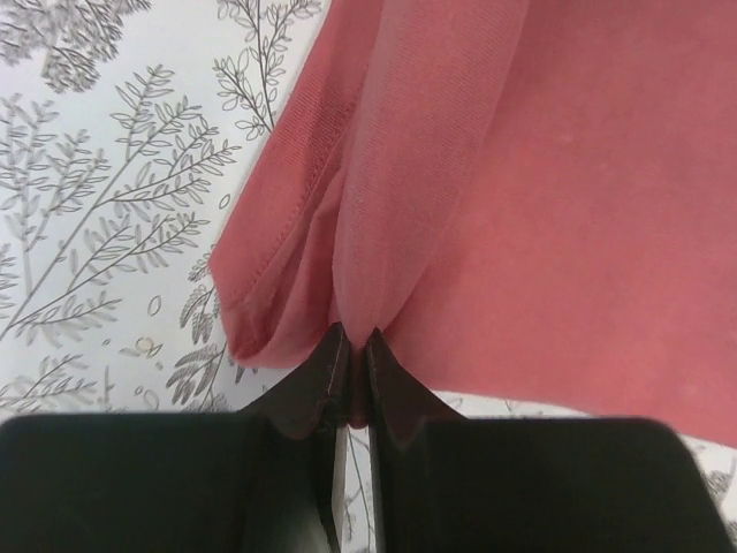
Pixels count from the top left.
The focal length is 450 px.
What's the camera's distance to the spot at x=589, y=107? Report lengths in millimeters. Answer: 149 millimeters
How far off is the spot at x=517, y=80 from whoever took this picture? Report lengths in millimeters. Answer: 145 millimeters
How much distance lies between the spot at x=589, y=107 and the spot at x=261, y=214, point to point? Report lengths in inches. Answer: 4.6 inches
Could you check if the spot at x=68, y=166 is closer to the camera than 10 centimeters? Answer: No
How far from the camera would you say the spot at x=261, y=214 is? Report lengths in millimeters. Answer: 156 millimeters
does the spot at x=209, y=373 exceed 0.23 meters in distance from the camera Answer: No
